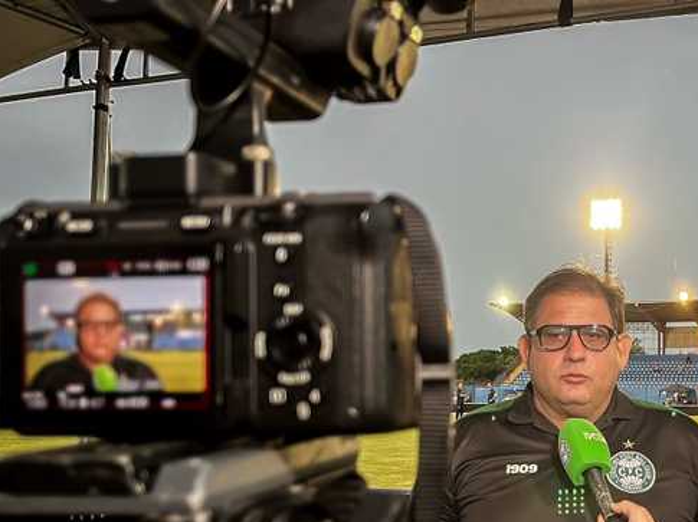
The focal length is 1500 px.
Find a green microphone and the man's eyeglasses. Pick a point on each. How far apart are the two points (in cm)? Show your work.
Green microphone: pixel (592, 475), depth ≈ 213.7 cm
Man's eyeglasses: pixel (564, 335), depth ≈ 234.3 cm
Difference across the image ≈ 19.9 cm
Depth difference = 234.3 - 213.7 = 20.6 cm
Total distance = sqrt(difference across the image^2 + depth difference^2) = sqrt(19.9^2 + 20.6^2) = 28.6 cm
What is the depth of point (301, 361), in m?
1.81
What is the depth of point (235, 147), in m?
1.86
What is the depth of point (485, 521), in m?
2.31
